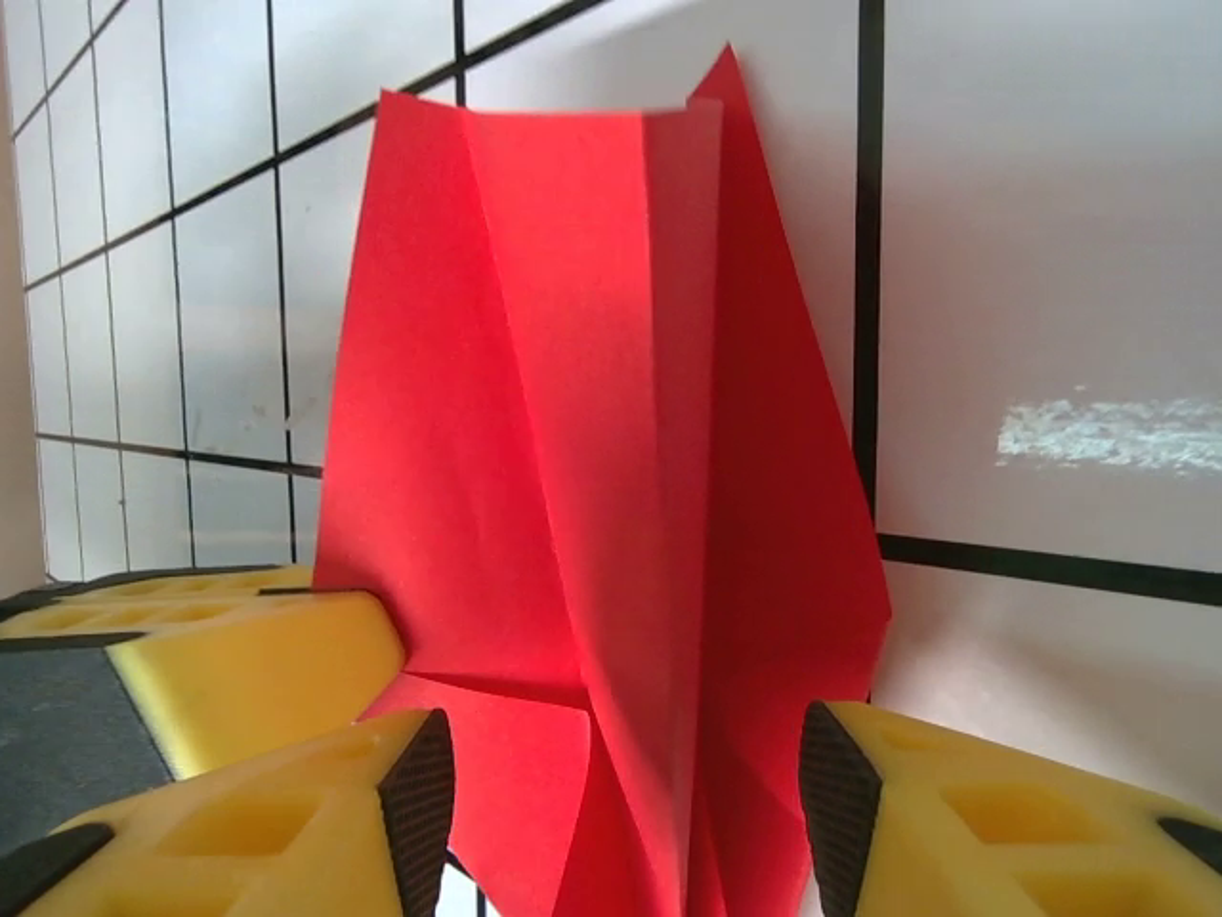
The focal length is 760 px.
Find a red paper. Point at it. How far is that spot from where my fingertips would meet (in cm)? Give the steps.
Where the fingertips would meet: pixel (627, 745), depth ≈ 9.3 cm
Red paper: pixel (684, 564), depth ≈ 12.0 cm
Ahead = object depth − fingertip depth = 12.0 − 9.3 = 2.7 cm
Right of the fingertips ≈ 1.0 cm
Down from the fingertips ≈ -1.9 cm
Straight-line distance = √(ahead² + right² + down²) = √(2.7² + 1.0² + (-1.9)²) = 3.4 cm
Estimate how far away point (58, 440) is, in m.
0.484
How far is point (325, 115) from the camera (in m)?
0.218
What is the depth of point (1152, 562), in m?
0.091
